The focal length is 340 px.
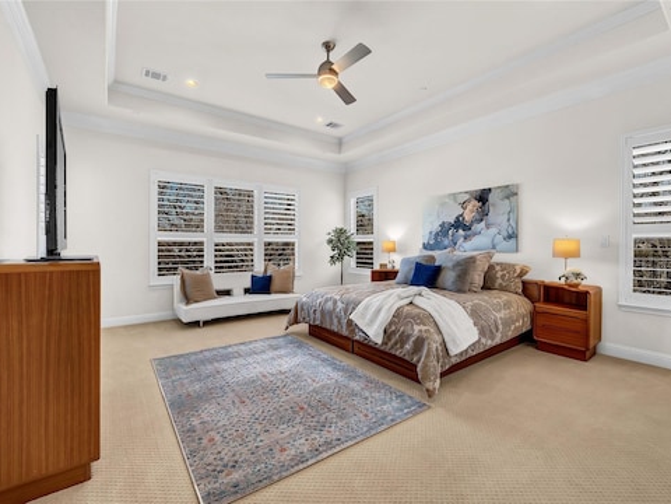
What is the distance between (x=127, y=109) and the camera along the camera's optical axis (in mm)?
4436

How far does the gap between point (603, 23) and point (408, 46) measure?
5.61ft

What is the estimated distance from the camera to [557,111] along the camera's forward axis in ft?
13.7

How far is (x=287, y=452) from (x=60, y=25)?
3.56 meters

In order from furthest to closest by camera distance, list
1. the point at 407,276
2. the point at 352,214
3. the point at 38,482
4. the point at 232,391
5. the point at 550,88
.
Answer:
the point at 352,214 → the point at 407,276 → the point at 550,88 → the point at 232,391 → the point at 38,482

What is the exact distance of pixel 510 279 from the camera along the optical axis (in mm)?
4278

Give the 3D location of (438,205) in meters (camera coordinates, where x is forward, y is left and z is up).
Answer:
(5.47, -1.64, 0.75)

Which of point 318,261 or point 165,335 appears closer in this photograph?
point 165,335

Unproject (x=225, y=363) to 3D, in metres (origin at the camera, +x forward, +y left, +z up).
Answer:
(3.39, 1.09, -1.10)

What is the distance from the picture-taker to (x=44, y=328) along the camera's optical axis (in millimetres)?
1583

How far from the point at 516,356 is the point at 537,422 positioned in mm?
1463

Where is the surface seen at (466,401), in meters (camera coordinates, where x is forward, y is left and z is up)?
(2.65, -1.01, -1.15)

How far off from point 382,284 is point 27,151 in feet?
13.1

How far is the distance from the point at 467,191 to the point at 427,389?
3.38 metres

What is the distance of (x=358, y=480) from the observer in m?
1.76

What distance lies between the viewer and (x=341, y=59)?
315 cm

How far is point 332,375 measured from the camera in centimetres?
308

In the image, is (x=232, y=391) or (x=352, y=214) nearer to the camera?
(x=232, y=391)

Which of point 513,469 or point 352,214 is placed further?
point 352,214

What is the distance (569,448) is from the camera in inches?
80.2

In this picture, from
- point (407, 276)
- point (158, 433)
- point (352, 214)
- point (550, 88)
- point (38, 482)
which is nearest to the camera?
point (38, 482)

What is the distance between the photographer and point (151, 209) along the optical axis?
17.0 ft

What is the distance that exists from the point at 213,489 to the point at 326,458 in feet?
1.99
